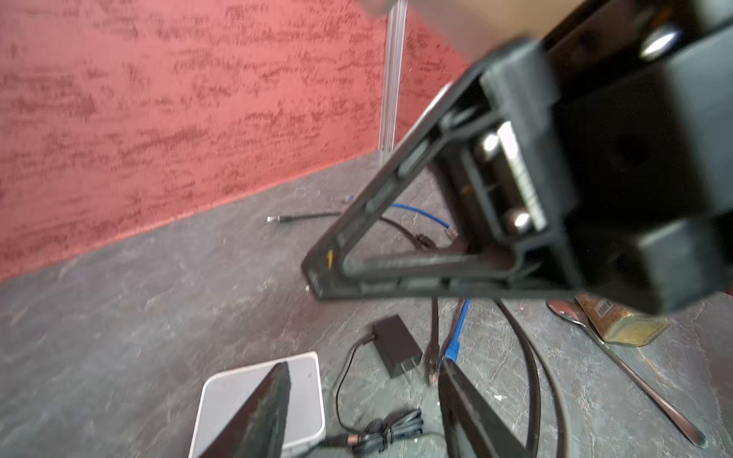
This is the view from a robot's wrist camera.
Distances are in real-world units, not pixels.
Prompt: What is the Euclidean distance between pixel (475, 344) and pixel (61, 331)? Round it.
Response: Roughly 47 cm

Prompt: Let me know the depth of pixel (97, 133). Round it.
Response: Roughly 37 cm

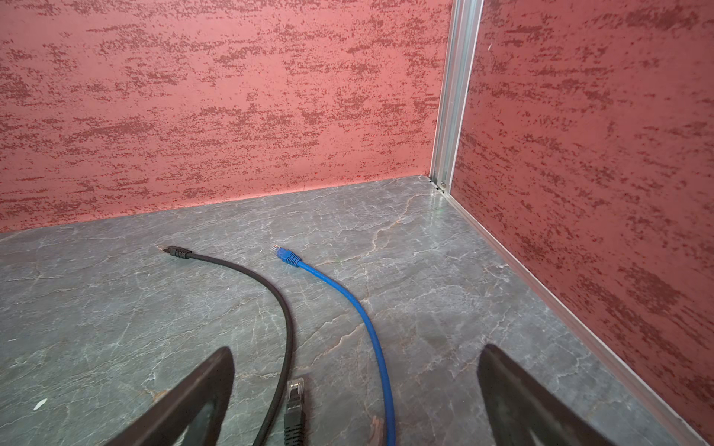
Prompt: What is the Euclidean distance between pixel (262, 253) and pixel (538, 420)? Round it.
Response: Roughly 31 cm

Prompt: Let me know the depth of pixel (473, 189). Round it.
Response: Roughly 45 cm

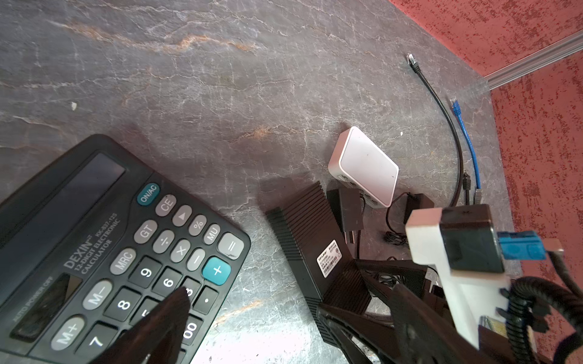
Prompt: What is the Euclidean distance between pixel (51, 134) and pixel (369, 184)? Round it.
Response: Roughly 31 cm

Prompt: Let me know the depth of pixel (51, 134). Round it.
Response: Roughly 15 cm

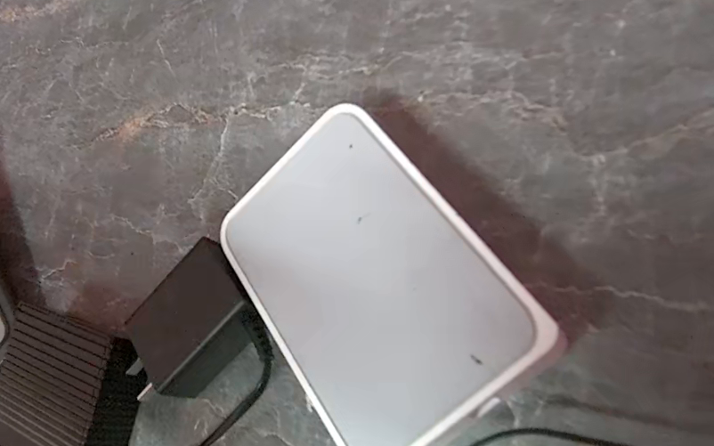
Prompt: What is the Euclidean distance between pixel (84, 92) and pixel (588, 182)? Round it.
Response: Roughly 25 cm

Prompt: Let me know the depth of pixel (84, 92). Round it.
Response: Roughly 31 cm

